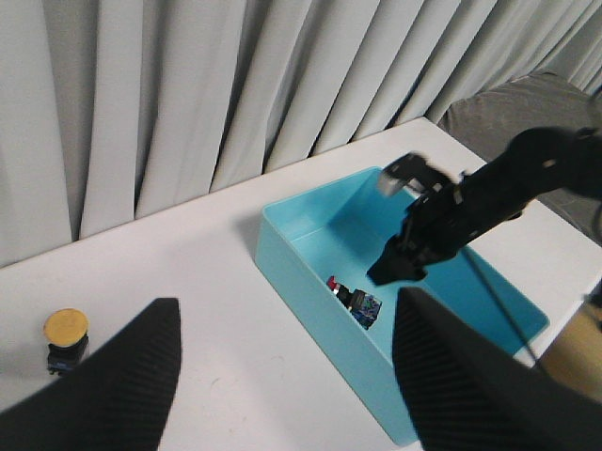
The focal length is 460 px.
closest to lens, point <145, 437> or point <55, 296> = point <145, 437>
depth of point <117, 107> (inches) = 18
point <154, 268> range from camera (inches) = 24
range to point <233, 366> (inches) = 21
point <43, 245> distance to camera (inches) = 22
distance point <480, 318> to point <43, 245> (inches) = 23
